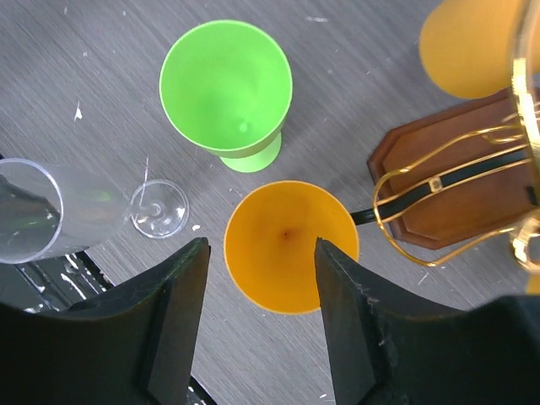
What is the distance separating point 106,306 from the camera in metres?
0.07

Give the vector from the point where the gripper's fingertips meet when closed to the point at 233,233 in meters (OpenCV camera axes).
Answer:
(-0.019, 0.000, 0.064)

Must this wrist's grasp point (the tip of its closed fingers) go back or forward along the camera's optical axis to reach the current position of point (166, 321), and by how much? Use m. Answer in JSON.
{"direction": "back", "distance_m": 0.060}

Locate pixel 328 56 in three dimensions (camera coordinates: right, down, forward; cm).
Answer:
(7.1, -16.7, 36.9)

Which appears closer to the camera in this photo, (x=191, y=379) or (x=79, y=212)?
(x=79, y=212)

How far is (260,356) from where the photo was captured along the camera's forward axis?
14.55 inches

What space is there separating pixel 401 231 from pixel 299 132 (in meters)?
0.15

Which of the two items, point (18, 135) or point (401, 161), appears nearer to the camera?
point (401, 161)

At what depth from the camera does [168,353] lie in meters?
0.09

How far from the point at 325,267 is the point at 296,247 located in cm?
17.6

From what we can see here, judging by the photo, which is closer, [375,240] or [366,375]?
[366,375]

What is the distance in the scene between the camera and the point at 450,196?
34.6 centimetres

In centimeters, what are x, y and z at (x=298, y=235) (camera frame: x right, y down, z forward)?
(3.0, 2.7, 30.4)

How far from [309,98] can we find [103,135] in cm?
23.8

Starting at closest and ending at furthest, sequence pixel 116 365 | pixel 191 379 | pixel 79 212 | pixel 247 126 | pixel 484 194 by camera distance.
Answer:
pixel 116 365 → pixel 79 212 → pixel 247 126 → pixel 484 194 → pixel 191 379

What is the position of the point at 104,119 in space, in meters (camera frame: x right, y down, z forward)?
(-0.185, -0.100, 0.378)

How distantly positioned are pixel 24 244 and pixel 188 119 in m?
0.13

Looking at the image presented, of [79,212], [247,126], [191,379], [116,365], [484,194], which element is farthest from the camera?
[191,379]

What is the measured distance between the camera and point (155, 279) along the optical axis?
0.313 ft

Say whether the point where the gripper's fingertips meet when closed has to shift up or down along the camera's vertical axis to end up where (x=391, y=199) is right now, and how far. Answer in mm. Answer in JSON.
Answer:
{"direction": "up", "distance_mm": 24}

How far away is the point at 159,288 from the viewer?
0.292ft

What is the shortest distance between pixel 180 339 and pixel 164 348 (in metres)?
0.02

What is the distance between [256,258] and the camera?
253 millimetres

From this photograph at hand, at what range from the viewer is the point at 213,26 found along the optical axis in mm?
208

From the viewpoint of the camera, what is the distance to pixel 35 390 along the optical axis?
0.04 metres

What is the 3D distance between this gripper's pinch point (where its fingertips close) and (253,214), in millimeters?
87

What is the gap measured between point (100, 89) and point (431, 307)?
0.41 metres
